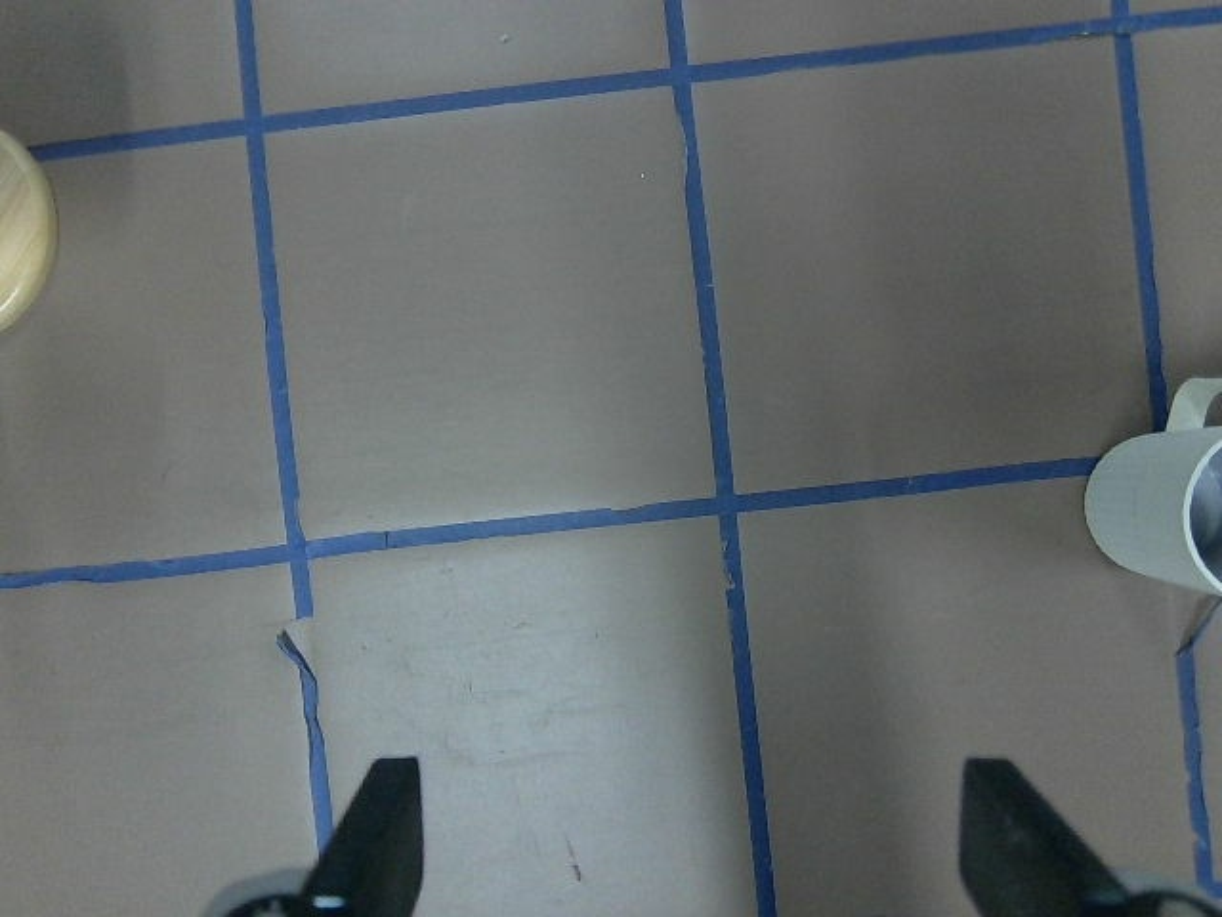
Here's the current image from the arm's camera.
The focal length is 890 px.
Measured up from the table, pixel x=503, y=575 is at 0.0 inches.
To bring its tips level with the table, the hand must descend 13.0 inches.
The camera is 19.3 inches above the table.
